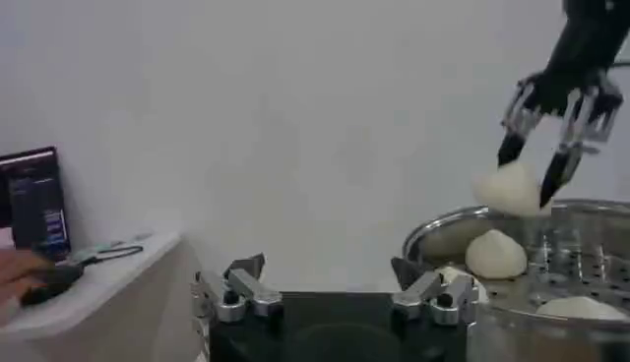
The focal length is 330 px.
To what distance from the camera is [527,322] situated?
0.774ft

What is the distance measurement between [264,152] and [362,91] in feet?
0.83

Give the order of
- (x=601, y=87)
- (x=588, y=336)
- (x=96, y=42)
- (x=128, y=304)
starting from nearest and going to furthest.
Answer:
(x=588, y=336)
(x=601, y=87)
(x=96, y=42)
(x=128, y=304)

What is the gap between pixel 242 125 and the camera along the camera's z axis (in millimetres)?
728

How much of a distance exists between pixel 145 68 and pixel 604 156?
3.282ft

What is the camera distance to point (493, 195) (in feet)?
1.10

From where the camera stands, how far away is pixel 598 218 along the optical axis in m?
0.41

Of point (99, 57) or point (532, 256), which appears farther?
point (99, 57)

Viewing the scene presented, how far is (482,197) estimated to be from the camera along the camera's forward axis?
0.34 metres

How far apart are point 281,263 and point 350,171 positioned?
0.28 m

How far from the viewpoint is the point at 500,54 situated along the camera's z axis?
2.123ft

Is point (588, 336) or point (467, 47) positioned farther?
point (467, 47)

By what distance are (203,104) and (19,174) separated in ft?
1.60

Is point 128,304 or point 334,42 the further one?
point 128,304

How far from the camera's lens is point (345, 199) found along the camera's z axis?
2.413ft

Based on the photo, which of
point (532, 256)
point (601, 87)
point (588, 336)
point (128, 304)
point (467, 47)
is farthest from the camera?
point (128, 304)

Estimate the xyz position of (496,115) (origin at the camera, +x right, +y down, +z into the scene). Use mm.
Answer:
(380, -136, 669)

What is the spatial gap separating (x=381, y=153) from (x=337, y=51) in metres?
0.23

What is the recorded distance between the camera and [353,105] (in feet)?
2.28

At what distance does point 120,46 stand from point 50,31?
0.554 feet

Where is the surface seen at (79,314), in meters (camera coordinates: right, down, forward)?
(-0.335, 0.191, 0.462)

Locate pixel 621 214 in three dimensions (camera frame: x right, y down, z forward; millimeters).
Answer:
(373, 41, 390)

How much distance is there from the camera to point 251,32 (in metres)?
0.69
